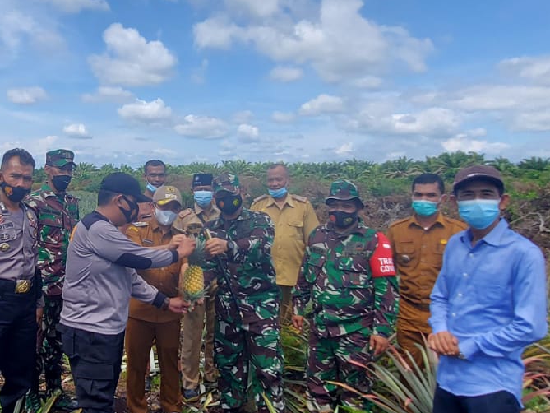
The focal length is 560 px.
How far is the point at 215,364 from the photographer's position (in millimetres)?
4654

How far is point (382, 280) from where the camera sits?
4.46 meters

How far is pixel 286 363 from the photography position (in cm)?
542

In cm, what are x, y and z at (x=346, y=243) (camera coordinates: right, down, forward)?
(47, 29, 449)

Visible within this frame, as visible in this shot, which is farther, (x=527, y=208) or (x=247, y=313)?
(x=527, y=208)

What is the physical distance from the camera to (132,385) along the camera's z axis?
14.3 feet

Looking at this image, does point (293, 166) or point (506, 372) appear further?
point (293, 166)

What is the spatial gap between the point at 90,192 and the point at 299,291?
958cm

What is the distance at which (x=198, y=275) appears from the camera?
4.26 metres

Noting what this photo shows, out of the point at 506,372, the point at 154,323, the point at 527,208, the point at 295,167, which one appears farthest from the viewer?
the point at 295,167

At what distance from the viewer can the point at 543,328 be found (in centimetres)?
300

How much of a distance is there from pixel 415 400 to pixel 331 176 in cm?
2008

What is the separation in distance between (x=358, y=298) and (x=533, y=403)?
1216 millimetres

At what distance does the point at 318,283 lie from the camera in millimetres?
4455

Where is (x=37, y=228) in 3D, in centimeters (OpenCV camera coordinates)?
(-186, 18, 406)

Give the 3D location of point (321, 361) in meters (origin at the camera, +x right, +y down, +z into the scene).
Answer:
(0.29, 1.19, 4.50)

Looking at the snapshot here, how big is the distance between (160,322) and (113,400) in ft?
3.34

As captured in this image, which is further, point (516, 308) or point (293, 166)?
point (293, 166)

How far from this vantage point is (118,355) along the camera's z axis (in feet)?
11.4

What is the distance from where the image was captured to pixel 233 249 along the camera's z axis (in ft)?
14.5

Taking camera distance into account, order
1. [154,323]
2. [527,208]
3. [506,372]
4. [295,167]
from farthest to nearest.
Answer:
1. [295,167]
2. [527,208]
3. [154,323]
4. [506,372]

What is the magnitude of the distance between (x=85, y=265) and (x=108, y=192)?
1.61 ft

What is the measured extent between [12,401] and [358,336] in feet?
8.54
